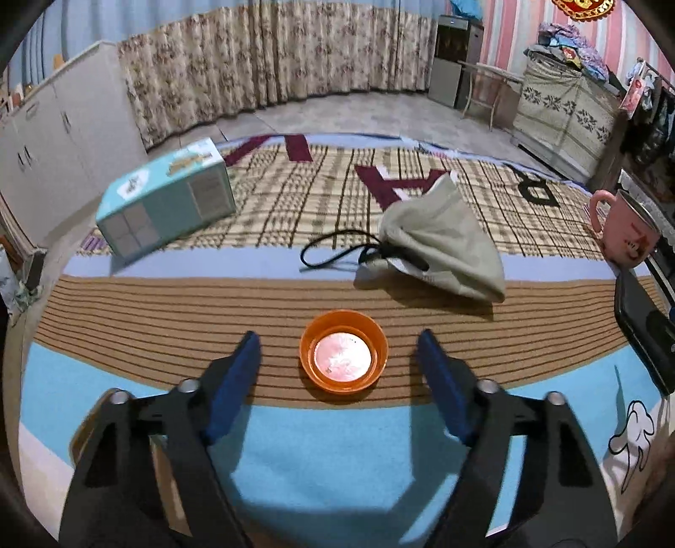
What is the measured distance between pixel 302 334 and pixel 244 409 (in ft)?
0.152

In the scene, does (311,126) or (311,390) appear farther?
(311,126)

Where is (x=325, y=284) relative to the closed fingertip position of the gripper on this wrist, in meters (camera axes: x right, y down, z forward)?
(-0.007, -0.026, 0.017)

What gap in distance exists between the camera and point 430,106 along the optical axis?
1965 millimetres

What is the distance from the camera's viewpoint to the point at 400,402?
10.6 centimetres

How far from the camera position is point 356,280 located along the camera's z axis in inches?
5.89

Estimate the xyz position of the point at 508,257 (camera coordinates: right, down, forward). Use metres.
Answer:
(0.128, -0.008, 0.164)

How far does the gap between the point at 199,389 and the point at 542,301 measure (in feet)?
0.659

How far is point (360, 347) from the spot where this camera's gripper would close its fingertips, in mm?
14

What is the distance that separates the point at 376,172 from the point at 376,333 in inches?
6.33

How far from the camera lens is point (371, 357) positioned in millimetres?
119

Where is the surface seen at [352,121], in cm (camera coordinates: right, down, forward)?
(10.3, -98.3, 155.0)

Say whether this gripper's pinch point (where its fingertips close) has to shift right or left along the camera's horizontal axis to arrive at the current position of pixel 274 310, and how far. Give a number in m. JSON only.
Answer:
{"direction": "left", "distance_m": 0.034}

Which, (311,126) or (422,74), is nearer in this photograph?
(311,126)

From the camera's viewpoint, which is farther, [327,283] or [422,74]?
[422,74]

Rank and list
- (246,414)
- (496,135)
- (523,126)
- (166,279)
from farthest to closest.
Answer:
1. (496,135)
2. (523,126)
3. (166,279)
4. (246,414)

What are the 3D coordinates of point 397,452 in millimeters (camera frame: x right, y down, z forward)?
(26, 81, 91)

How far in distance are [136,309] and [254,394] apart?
0.099m

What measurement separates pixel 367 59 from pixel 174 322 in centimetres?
262.0

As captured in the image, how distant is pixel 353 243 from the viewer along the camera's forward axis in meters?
0.167

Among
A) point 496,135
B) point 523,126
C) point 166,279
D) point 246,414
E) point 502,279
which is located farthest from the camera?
point 496,135

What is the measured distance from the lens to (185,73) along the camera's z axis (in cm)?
121.9

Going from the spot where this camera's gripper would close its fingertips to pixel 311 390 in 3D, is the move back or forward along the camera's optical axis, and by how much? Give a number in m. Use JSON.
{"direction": "back", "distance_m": 0.020}

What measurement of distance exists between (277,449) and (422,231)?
132 millimetres

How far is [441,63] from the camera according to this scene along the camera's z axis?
183.7 centimetres

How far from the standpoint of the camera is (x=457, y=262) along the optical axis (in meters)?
0.129

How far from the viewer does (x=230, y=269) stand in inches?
6.01
